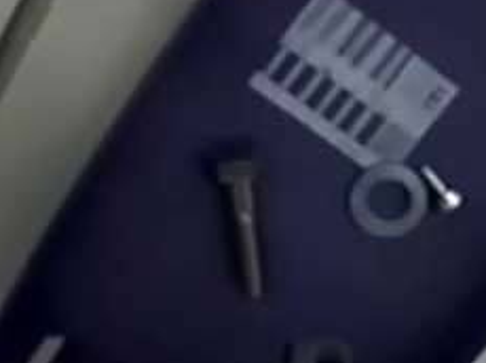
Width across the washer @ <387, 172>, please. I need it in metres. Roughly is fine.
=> 0.02 m
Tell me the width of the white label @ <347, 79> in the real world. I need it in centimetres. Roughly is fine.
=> 5 cm
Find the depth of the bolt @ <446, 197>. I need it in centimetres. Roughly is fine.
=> 24 cm
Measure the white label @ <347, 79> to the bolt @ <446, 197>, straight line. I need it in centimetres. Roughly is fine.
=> 5 cm
